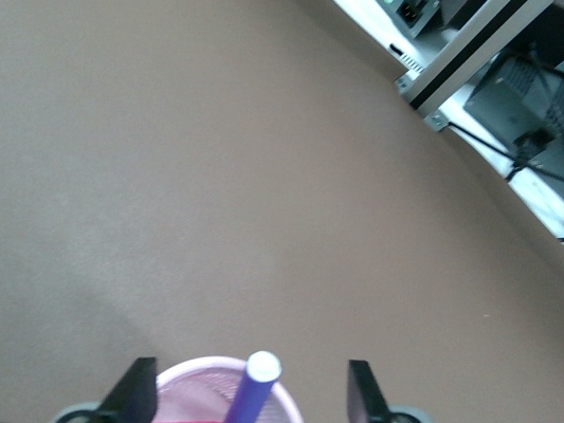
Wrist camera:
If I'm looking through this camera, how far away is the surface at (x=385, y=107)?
About 44.4 cm.
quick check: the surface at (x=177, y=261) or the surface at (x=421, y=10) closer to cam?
The surface at (x=177, y=261).
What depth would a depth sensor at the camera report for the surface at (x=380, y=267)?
About 35.8 cm.
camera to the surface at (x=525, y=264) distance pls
About 42.0 cm.
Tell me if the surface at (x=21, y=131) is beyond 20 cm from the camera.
Yes.
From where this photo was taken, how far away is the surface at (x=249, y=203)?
About 34.1 cm.
